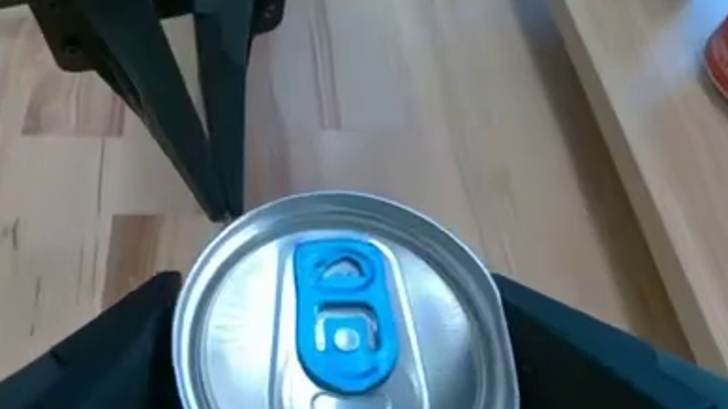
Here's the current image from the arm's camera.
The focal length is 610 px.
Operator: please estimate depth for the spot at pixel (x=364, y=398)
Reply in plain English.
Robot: It's about 3.5 in away.
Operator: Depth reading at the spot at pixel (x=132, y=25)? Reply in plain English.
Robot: About 5.7 in.
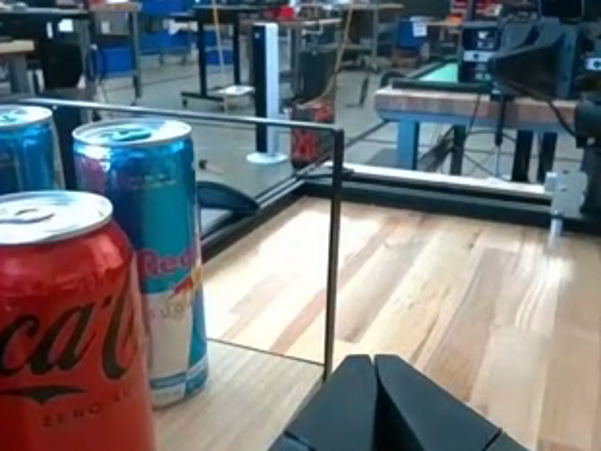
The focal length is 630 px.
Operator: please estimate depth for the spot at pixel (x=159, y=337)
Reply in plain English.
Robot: It's about 11.9 in away.
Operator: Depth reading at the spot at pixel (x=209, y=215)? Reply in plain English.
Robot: About 28.2 in.
